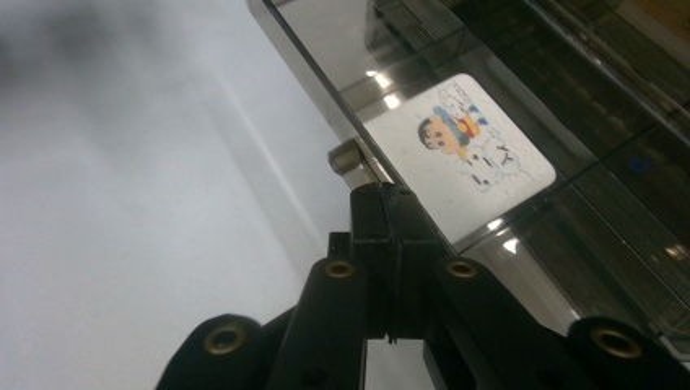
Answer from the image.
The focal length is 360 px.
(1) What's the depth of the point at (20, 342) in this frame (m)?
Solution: Approx. 0.176 meters
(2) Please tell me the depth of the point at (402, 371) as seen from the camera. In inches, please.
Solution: Approx. 6.9 inches
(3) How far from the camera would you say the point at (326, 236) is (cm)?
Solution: Approx. 19.9 centimeters
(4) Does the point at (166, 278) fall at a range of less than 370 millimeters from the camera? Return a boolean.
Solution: True
